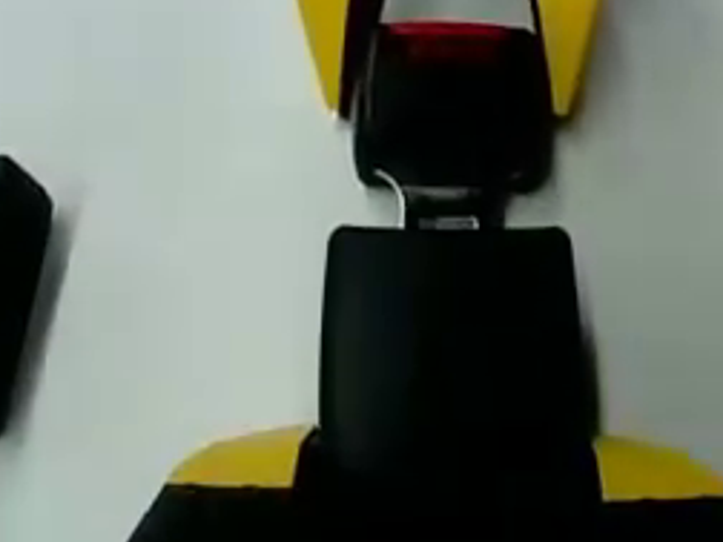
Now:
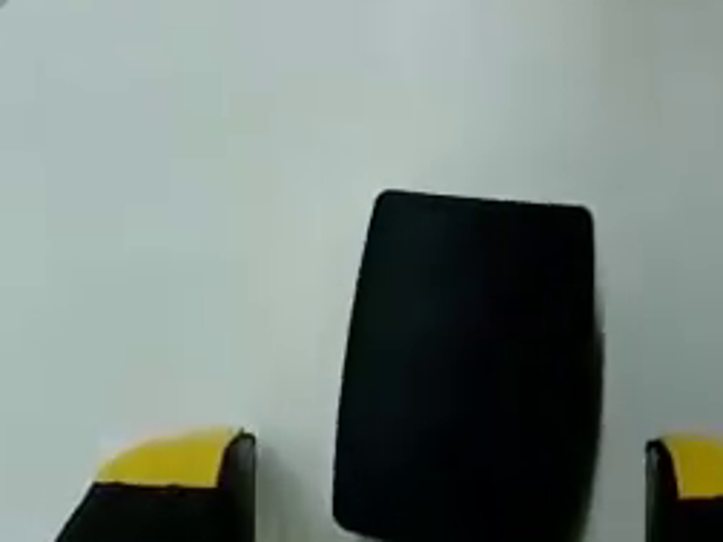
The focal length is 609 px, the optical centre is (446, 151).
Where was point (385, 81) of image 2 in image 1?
[2, 60]
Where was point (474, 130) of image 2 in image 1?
[43, 89]
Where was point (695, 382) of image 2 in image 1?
[139, 291]
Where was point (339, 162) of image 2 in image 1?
out of view
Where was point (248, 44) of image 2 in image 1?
out of view
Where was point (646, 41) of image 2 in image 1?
out of view
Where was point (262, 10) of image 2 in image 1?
out of view
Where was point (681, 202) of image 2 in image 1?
[179, 126]
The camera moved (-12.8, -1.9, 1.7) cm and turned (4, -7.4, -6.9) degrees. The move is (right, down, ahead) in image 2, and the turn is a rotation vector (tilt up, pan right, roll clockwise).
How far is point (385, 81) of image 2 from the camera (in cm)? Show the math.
In image 1: (2, 60)
Lens distortion: too large to triangulate
Estimated depth ~ 20.5 cm
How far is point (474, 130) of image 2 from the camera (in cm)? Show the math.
In image 1: (43, 89)
Lens distortion: too large to triangulate
Estimated depth ~ 19.0 cm
